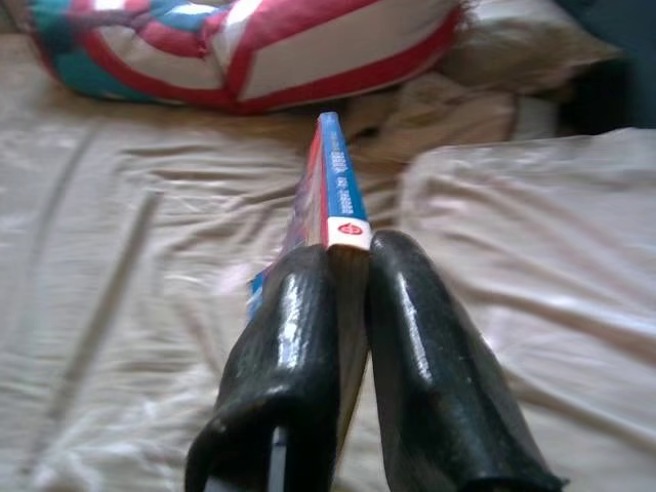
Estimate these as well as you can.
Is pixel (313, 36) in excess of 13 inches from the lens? yes
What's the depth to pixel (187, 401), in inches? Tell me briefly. 16.3 inches, roughly.
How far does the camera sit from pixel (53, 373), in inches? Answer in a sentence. I'd say 17.4 inches.
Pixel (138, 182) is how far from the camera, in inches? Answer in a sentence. I'd estimate 27.3 inches.
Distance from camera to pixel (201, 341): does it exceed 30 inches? no
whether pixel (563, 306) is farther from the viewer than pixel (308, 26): no
